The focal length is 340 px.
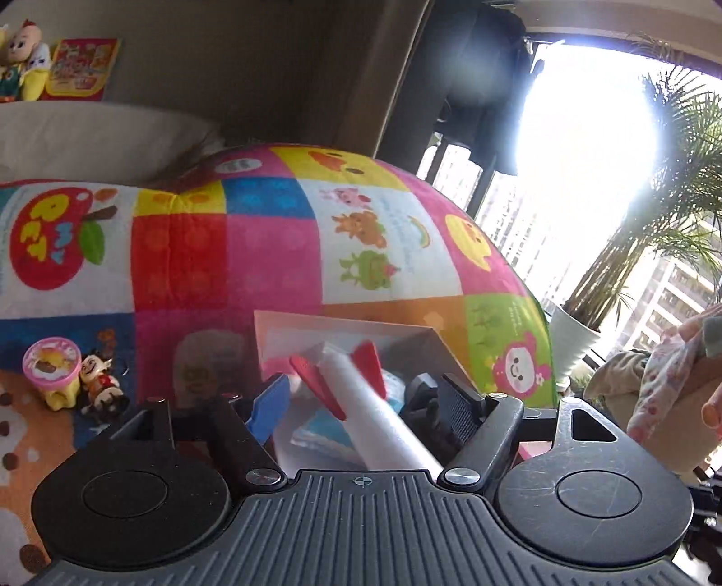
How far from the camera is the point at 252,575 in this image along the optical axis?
0.04m

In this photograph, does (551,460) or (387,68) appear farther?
(387,68)

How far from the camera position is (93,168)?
0.62 meters

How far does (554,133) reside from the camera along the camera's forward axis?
1.78 metres

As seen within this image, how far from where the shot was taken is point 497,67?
1266mm

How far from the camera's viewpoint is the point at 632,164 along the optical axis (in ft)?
4.37

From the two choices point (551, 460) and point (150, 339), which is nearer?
point (551, 460)

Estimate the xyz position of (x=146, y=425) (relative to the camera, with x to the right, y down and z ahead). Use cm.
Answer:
(-6.0, 3.6, 7.5)

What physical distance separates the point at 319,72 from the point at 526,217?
1888mm

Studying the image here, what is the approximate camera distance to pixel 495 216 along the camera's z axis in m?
2.47

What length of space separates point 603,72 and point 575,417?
7.850 feet

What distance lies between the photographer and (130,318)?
0.28 m

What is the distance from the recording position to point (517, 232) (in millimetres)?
2235

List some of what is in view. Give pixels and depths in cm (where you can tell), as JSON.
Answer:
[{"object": "pink-lidded yellow toy", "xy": [52, 365]}, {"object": "small figurine", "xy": [99, 383], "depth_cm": 20.0}, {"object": "open pink box", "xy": [289, 324], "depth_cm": 30.8}]

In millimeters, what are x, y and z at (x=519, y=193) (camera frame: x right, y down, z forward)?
(1152, -760, 2206)

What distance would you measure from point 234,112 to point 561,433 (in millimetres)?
1141

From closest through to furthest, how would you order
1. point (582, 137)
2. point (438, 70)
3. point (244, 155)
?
point (244, 155) < point (438, 70) < point (582, 137)

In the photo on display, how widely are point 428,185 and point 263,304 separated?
1.371 ft
